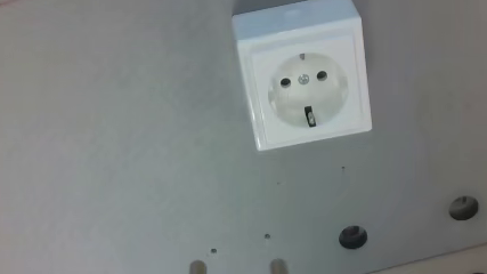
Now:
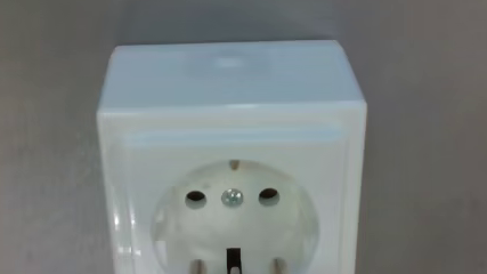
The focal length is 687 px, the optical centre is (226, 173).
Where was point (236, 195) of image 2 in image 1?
[305, 78]
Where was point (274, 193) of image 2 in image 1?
[324, 74]
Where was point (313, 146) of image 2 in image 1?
[338, 42]
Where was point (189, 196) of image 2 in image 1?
[282, 83]
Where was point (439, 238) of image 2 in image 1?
[423, 96]
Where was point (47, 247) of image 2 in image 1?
[205, 134]
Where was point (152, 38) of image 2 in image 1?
[249, 8]
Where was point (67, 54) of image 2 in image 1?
[207, 23]
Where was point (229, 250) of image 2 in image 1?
[306, 108]
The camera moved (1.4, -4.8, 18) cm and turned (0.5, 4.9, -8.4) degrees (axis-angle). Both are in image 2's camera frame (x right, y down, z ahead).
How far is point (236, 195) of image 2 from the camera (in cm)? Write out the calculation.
Same point in image 1: (305, 78)
Lens distortion: small
Corrected for the turn = (305, 78) rotated by (-0.5, -4.9, 8.4) degrees = (259, 93)
Disparity in y = 93 - 195 = -102 px
Pixels from centre = 93 - 173 = -80 px
Depth = (focal length * move down - pixels from centre * move ahead) / disparity = (687 * (-4.8) - (-80) * 18) / (-102) = (-3297.6 - (-1440)) / (-102) = -1857.6 / (-102) = 18.2 cm
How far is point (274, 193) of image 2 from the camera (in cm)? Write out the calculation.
Same point in image 1: (324, 74)
Lens distortion: small
Corrected for the turn = (324, 74) rotated by (-0.5, -4.9, 8.4) degrees = (278, 92)
Disparity in y = 92 - 193 = -101 px
Pixels from centre = 92 - 173 = -81 px
Depth = (focal length * move down - pixels from centre * move ahead) / disparity = (687 * (-4.8) - (-81) * 18) / (-101) = (-3297.6 - (-1458)) / (-101) = -1839.6 / (-101) = 18.2 cm
